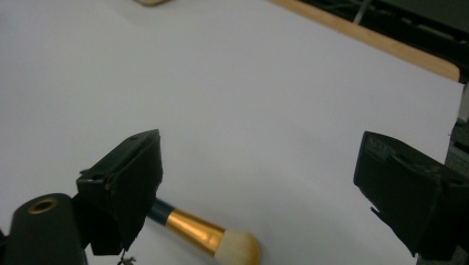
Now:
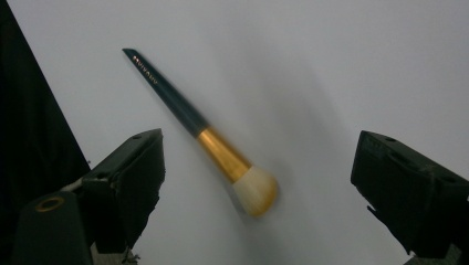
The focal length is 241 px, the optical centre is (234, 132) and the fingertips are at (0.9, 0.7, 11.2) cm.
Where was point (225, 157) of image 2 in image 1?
[196, 231]
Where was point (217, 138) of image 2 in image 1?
[184, 216]
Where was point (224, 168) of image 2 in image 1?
[199, 243]
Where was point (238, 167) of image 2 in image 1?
[212, 235]
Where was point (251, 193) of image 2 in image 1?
[233, 254]
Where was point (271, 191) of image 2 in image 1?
[252, 246]
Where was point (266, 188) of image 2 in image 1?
[245, 244]
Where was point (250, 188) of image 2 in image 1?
[230, 249]
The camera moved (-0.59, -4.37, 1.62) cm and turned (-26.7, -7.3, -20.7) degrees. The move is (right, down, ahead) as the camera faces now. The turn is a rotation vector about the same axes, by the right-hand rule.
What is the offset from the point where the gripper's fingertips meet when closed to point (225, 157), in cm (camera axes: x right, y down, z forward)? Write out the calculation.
In image 1: (196, 231)
Lens distortion: small
With the camera's turn undone = (196, 231) rotated by (26.7, 7.3, 20.7) degrees = (218, 102)
Parallax in y = 102 - 157 = -55 px
Pixels from centre = 102 - 132 = -30 px
Depth = (focal length * move down - pixels from centre * move ahead) / parallax = (241 * (-4.37) - (-30) * 1.62) / (-55) = (-1053.17 - (-48.6)) / (-55) = -1004.57 / (-55) = 18.3 cm
Right of the camera = (x - centre x) * depth / focal length = (225 - 234) * 18.3 / 241 = -0.7 cm
Down from the camera = (y - centre y) * depth / focal length = (157 - 132) * 18.3 / 241 = 1.9 cm
Offset = (right, down, depth) - fingertips = (-0.7, 1.9, 18.3) - (0.9, 0.7, 11.2) = (-1.6, 1.2, 7.1) cm
Between the fingers? no
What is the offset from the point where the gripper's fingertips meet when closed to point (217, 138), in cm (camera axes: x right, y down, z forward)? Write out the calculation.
In image 1: (184, 216)
Lens distortion: small
With the camera's turn undone = (184, 216) rotated by (26.7, 7.3, 20.7) degrees = (211, 86)
Parallax in y = 86 - 138 = -52 px
Pixels from centre = 86 - 132 = -46 px
Depth = (focal length * move down - pixels from centre * move ahead) / parallax = (241 * (-4.37) - (-46) * 1.62) / (-52) = (-1053.17 - (-74.52)) / (-52) = -978.65 / (-52) = 18.8 cm
Right of the camera = (x - centre x) * depth / focal length = (217 - 234) * 18.8 / 241 = -1.3 cm
Down from the camera = (y - centre y) * depth / focal length = (138 - 132) * 18.8 / 241 = 0.5 cm
Offset = (right, down, depth) - fingertips = (-1.3, 0.5, 18.8) - (0.9, 0.7, 11.2) = (-2.2, -0.2, 7.6) cm
Between the fingers? no
